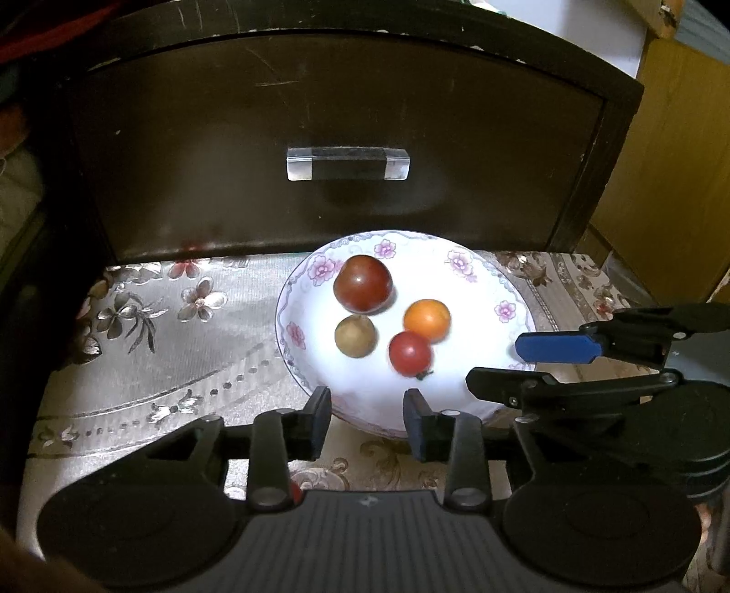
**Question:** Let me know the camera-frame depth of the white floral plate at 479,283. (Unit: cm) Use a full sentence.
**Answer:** The white floral plate at 479,283 is at a depth of 26.6 cm.

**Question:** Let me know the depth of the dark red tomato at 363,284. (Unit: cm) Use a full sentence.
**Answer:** The dark red tomato at 363,284 is at a depth of 23.0 cm.

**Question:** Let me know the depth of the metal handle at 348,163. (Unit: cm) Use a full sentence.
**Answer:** The metal handle at 348,163 is at a depth of 22.4 cm.

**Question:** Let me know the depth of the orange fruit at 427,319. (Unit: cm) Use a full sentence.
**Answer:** The orange fruit at 427,319 is at a depth of 22.7 cm.

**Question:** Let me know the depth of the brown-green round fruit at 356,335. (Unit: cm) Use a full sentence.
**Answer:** The brown-green round fruit at 356,335 is at a depth of 21.5 cm.

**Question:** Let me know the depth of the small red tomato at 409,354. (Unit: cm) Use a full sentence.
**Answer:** The small red tomato at 409,354 is at a depth of 20.9 cm.

